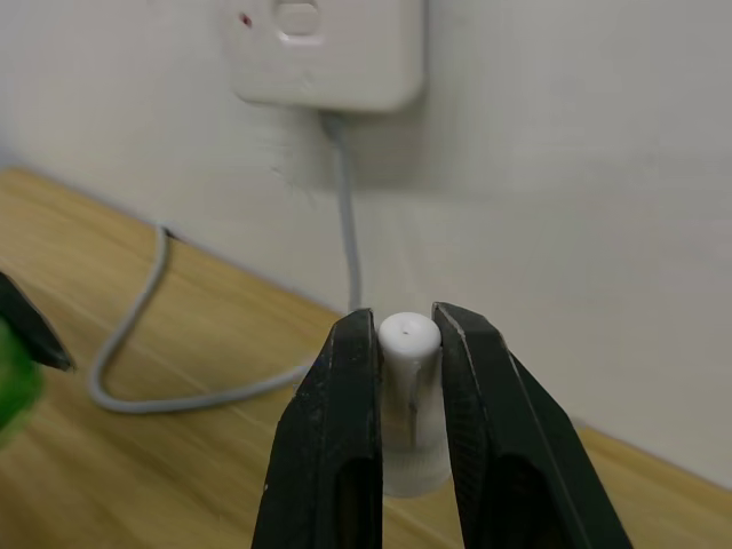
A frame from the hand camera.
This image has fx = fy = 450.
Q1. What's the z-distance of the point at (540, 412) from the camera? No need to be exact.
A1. 66 mm from the camera.

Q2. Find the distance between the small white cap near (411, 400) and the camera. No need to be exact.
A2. Depth: 93 mm.

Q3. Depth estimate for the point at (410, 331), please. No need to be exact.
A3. 90 mm from the camera.

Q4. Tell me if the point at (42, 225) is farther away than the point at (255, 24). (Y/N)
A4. Y.

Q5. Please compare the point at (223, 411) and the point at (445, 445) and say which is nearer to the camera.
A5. The point at (445, 445), it seems.

